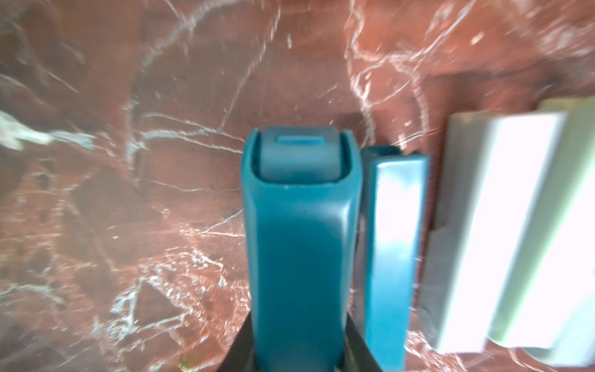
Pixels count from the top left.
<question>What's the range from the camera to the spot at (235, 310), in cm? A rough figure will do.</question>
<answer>Approx. 16cm</answer>
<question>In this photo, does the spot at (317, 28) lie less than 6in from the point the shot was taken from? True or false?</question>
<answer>True</answer>
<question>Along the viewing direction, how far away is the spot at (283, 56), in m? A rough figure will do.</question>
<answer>Approx. 0.11m</answer>
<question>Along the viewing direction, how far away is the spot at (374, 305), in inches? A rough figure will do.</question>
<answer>Approx. 5in</answer>
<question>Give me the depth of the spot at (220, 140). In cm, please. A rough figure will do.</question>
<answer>Approx. 13cm</answer>
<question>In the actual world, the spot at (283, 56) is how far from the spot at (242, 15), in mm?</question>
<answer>Approx. 28mm</answer>
